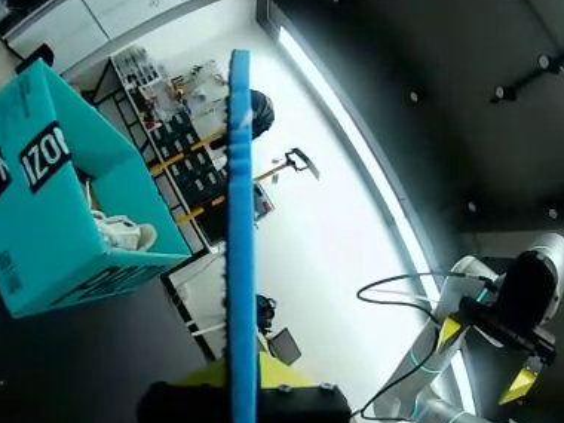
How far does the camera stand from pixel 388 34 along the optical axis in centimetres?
297.1

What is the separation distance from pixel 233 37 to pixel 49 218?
4033 millimetres

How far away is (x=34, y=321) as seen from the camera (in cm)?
26.8

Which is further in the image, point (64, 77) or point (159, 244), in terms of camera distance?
point (64, 77)

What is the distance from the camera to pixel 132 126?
3183mm

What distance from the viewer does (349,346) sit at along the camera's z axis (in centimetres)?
315.7

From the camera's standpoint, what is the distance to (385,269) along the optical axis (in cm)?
333.9

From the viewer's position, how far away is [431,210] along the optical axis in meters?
3.258

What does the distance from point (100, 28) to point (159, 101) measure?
3.654ft

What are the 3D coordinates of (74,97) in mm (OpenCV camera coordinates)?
(-308, -187, 381)

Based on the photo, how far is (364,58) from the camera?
10.966 ft

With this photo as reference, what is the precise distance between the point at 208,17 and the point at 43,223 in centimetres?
367.1

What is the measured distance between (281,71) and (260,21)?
0.848m

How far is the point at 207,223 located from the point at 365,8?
2989 millimetres

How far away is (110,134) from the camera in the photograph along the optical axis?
21.18 inches

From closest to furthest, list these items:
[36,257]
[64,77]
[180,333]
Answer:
[36,257], [180,333], [64,77]

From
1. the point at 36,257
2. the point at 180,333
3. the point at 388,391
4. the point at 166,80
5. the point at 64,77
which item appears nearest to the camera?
the point at 36,257

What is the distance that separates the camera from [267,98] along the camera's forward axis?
2616 mm

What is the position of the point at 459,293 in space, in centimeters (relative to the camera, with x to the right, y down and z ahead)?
(32.0, 13.4, 47.9)

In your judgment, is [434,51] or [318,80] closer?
[434,51]

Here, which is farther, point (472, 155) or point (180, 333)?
point (472, 155)

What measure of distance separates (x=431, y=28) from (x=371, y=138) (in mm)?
1395

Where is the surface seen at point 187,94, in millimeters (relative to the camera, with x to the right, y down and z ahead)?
(-1051, -1388, 3351)
